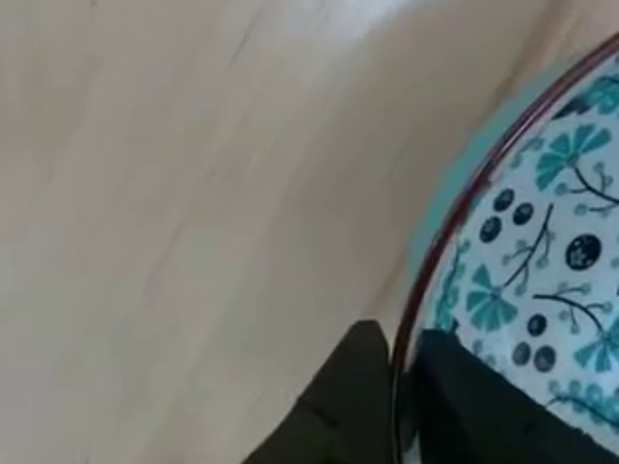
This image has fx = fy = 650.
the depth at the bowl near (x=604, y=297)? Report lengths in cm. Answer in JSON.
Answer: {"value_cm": 14.1}
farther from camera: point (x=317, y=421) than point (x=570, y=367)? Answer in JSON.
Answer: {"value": false}
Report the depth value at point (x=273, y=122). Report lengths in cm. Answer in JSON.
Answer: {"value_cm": 13.2}
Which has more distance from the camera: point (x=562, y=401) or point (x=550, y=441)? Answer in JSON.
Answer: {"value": "point (x=562, y=401)"}
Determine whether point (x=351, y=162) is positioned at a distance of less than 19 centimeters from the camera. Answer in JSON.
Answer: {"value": true}
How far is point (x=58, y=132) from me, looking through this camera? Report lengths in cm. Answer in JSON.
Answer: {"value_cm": 12.9}
